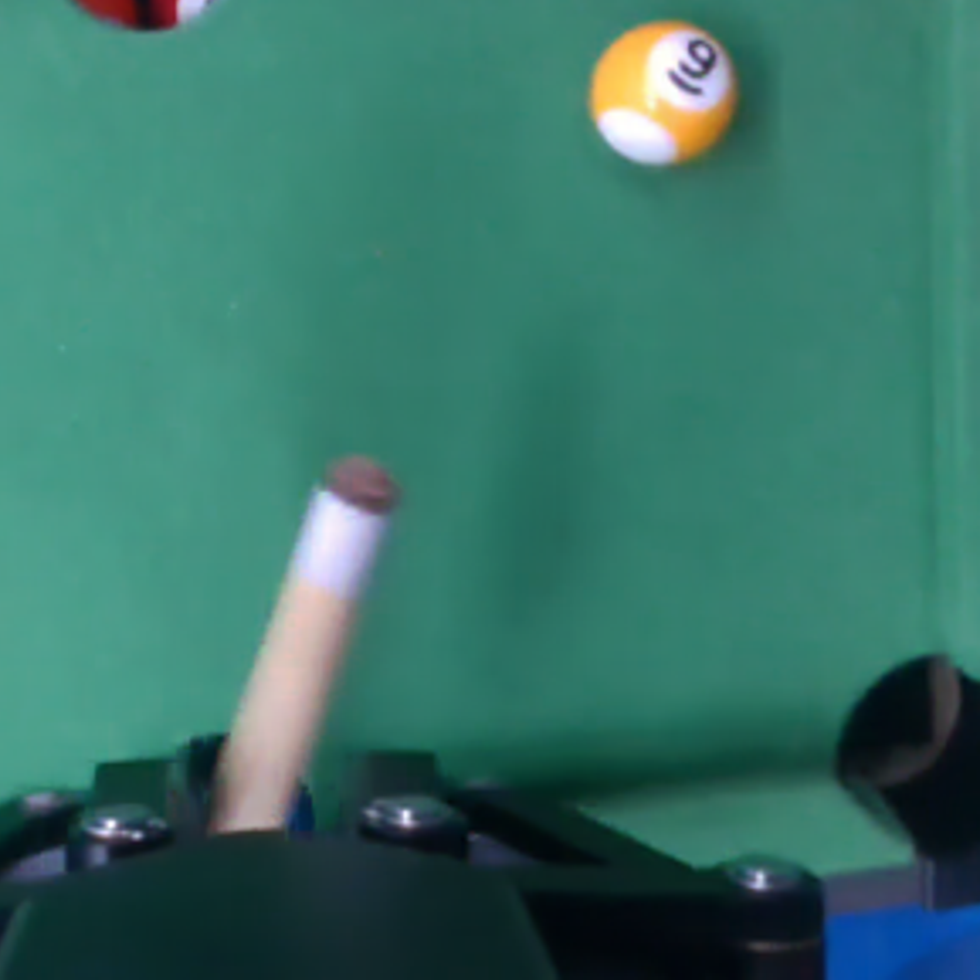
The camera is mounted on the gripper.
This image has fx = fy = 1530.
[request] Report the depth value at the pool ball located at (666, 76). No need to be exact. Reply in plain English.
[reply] The depth of the pool ball located at (666, 76) is 27 centimeters.
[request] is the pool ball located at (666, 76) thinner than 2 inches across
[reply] yep
